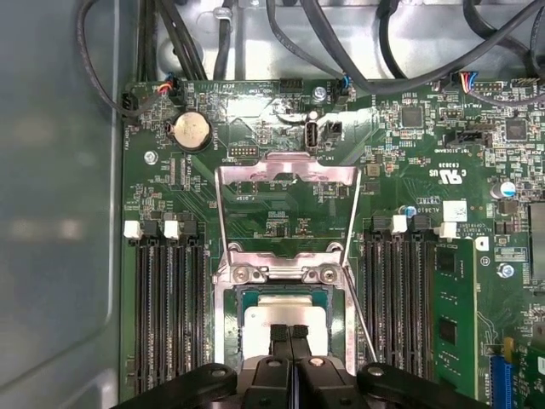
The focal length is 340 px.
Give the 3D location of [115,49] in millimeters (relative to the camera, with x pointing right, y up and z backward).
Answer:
(-85, 87, -184)

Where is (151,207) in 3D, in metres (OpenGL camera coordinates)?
(-0.066, 0.000, -0.188)

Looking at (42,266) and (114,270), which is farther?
(114,270)

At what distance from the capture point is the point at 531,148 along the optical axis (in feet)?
0.611

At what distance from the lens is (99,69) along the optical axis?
168 mm

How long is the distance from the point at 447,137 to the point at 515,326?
10.9cm

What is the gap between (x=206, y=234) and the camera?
7.33 inches

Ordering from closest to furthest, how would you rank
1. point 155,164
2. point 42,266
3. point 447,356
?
point 42,266 → point 447,356 → point 155,164

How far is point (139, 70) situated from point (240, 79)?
62 mm

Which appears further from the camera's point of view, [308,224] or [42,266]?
[308,224]

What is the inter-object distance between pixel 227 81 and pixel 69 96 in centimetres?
8.2

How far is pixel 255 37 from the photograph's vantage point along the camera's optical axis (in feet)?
0.677

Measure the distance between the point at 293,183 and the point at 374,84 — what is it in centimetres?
6.6

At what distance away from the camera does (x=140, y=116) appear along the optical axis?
19.1cm

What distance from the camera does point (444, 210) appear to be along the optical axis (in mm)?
185

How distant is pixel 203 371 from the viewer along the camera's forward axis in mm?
106

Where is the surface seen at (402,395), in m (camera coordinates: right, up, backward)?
(0.036, -0.051, -0.091)

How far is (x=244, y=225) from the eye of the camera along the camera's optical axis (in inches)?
7.34

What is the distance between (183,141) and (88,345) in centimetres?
11.1

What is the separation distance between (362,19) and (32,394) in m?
0.247

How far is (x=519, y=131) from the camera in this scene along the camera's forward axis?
0.610 feet

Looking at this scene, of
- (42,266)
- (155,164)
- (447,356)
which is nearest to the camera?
(42,266)

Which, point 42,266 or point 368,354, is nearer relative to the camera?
point 42,266
